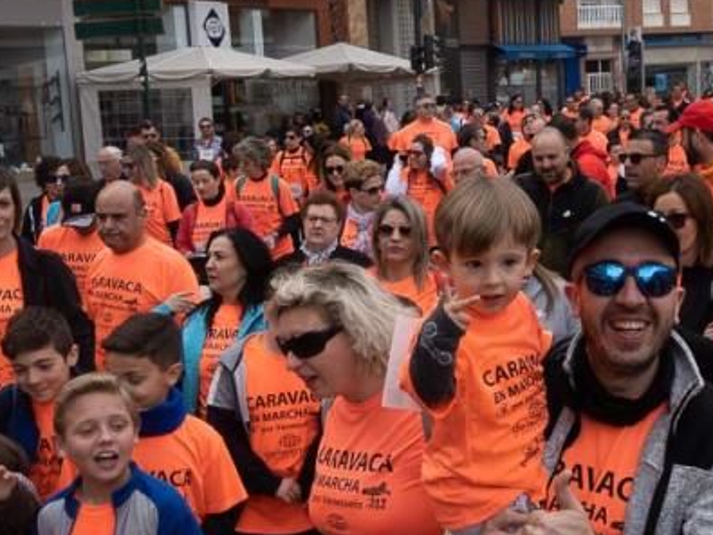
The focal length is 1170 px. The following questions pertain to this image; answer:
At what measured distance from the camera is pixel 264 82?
29328mm

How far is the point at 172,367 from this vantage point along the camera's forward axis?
3.93 m

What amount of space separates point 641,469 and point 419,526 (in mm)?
863

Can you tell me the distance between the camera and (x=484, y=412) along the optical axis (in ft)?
6.82

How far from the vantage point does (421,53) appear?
24104mm

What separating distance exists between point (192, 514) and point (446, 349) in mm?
1387

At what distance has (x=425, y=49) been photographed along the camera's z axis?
2417 cm

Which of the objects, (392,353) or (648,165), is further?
(648,165)

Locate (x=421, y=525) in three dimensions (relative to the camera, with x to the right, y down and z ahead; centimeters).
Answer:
(16, 61, 278)

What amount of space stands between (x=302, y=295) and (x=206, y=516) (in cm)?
113

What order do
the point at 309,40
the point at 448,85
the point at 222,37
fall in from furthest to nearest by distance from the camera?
the point at 448,85, the point at 309,40, the point at 222,37

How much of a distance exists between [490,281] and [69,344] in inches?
95.2

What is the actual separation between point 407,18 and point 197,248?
2693cm

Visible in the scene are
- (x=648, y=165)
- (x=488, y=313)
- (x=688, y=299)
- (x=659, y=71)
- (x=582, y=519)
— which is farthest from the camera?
(x=659, y=71)

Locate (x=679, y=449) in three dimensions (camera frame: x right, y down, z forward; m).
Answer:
(0.57, 0.32, 2.01)

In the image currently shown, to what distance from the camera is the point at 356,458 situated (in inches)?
116

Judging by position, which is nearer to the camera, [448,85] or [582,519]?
[582,519]

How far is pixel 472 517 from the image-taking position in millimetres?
2089

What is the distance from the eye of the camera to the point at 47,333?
4361mm

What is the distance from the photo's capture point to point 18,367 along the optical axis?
437 cm

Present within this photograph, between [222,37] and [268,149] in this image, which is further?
[222,37]

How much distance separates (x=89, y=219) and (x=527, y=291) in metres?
4.03

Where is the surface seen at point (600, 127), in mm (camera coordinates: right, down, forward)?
(3022, -1737, 14250)
